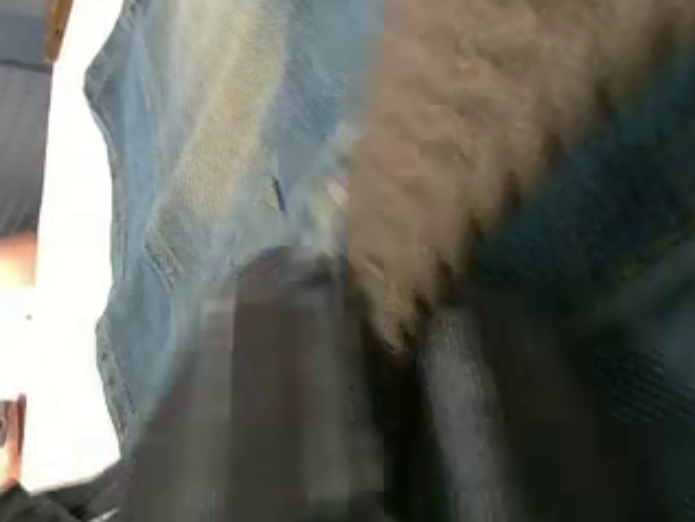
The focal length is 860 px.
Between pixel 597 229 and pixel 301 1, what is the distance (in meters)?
0.147

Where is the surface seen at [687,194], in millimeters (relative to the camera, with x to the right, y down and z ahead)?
(32, -7, 84)

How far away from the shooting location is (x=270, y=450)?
6.3 cm

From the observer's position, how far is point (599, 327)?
9.0 cm

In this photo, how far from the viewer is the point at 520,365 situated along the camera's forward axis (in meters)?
0.069

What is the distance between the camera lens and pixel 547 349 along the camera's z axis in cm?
7.1

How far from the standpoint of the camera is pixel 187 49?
0.321 metres

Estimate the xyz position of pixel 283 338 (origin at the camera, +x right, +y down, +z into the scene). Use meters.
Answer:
(-0.005, 0.006, 0.070)

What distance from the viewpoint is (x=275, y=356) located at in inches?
2.69

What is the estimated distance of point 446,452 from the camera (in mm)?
65

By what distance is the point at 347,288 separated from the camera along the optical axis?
0.074m

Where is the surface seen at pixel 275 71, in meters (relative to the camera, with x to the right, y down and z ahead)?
(-0.020, -0.051, 0.226)

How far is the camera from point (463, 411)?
0.066 metres
